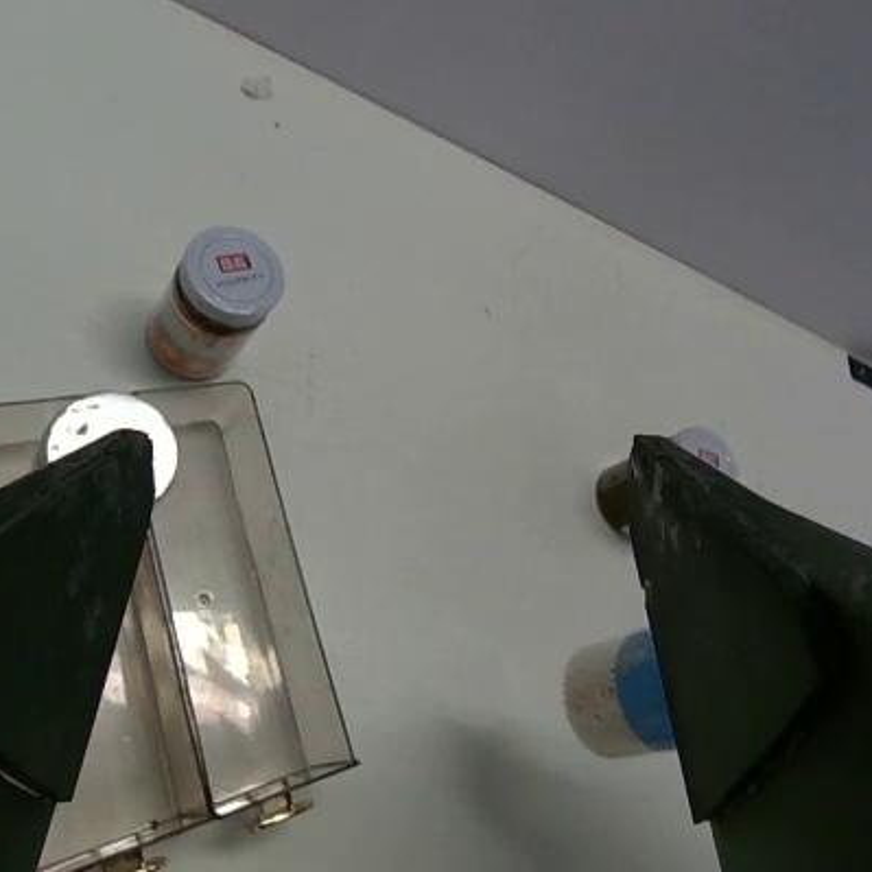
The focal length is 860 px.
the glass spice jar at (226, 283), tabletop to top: 0.10 m
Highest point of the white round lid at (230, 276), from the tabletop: 0.10 m
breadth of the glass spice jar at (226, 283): 0.06 m
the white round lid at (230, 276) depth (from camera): 0.51 m
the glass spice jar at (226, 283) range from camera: 0.50 m
